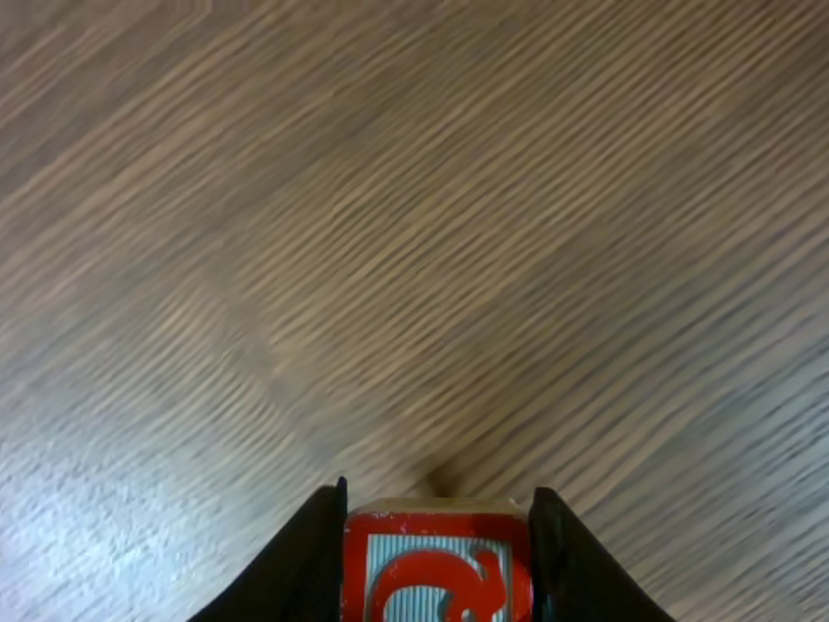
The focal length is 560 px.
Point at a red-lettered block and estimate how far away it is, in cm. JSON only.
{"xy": [434, 550], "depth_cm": 8.1}
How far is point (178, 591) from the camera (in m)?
0.133
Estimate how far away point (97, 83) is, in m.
0.137
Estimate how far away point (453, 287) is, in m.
0.131
